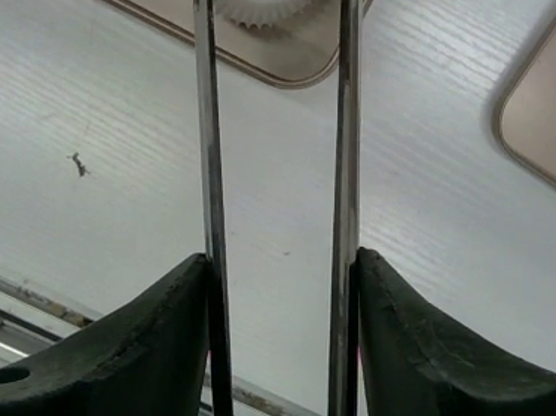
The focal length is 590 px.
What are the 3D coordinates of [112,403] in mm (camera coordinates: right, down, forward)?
(-18, 22, 67)

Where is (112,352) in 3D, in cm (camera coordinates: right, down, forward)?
(-2.4, 2.1, 8.6)

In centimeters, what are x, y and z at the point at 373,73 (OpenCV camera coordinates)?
(4.7, -6.6, 28.3)

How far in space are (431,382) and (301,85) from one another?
0.22 meters

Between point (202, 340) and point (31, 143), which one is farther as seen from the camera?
point (31, 143)

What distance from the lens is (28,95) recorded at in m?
0.29

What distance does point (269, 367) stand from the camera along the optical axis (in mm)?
331

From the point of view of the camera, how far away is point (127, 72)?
28.8cm

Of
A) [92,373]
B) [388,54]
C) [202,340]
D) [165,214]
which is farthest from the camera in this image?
[165,214]

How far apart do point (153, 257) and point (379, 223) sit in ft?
0.40

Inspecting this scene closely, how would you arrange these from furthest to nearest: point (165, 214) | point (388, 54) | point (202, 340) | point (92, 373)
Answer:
1. point (165, 214)
2. point (388, 54)
3. point (202, 340)
4. point (92, 373)

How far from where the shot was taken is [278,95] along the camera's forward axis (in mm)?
288

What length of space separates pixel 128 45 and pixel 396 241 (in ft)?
0.55

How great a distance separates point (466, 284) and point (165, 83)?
18.8 cm

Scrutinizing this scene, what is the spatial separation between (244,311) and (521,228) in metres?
0.15

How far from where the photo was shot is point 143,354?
0.09 m

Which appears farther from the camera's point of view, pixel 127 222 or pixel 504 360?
pixel 127 222

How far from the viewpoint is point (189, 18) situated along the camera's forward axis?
0.910 feet

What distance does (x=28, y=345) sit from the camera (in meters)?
0.33

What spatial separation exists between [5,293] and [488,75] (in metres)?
0.28

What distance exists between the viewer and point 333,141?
294 millimetres

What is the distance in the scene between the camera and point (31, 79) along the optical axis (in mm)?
291
